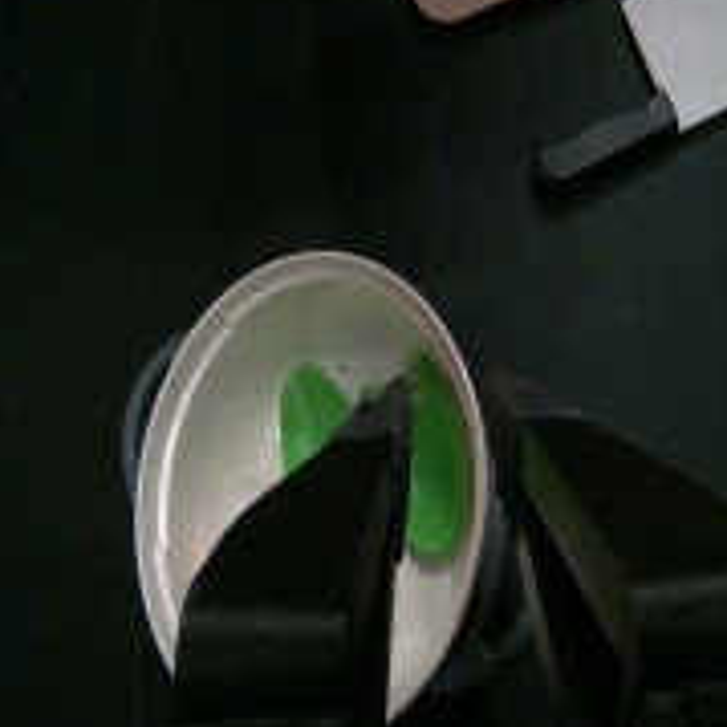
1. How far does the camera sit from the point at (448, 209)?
26.8cm.
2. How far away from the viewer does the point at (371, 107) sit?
29.0cm.
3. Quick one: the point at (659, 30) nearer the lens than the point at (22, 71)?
Yes.
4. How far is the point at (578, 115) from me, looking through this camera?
25.9cm.
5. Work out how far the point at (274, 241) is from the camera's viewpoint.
29.0cm.
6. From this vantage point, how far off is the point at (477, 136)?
27.1cm.
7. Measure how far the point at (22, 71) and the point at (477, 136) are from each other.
26.0cm.
